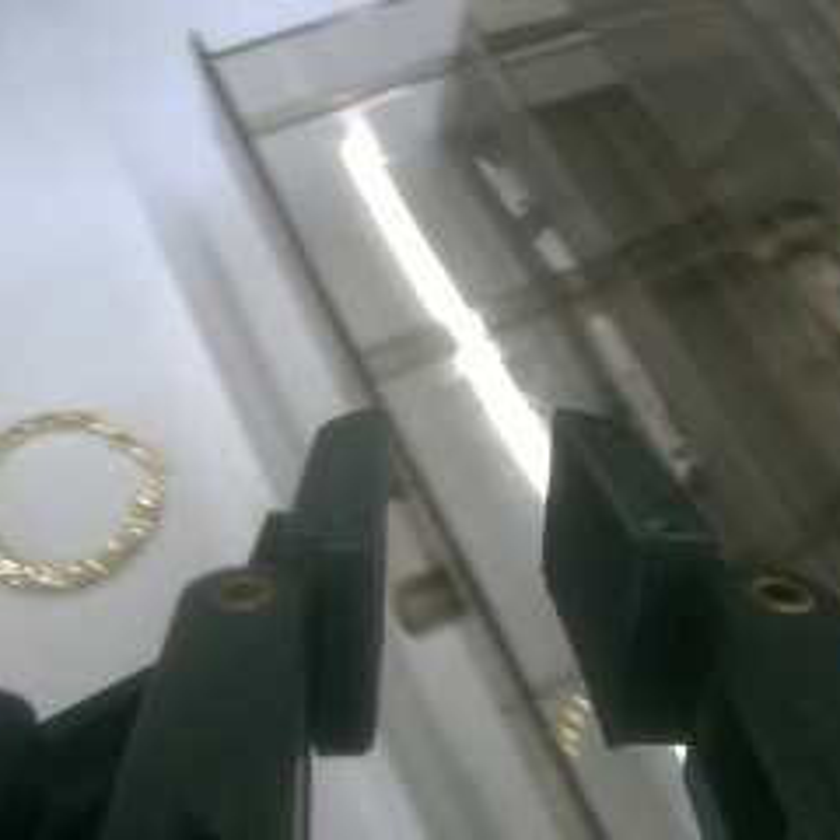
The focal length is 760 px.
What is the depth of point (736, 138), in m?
0.14
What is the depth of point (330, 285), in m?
0.21
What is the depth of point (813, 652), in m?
0.06
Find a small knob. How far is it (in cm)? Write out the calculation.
Pixel: (425, 596)
Opposite edges: (399, 614), (452, 588)
Size in the image = √((452 − 399)² + (614 − 588)²) = 59 px
True size ≈ 1.1 cm
Depth = focal length × true size / size in the image = 760 × 1.1 / 59 = 14.2 cm
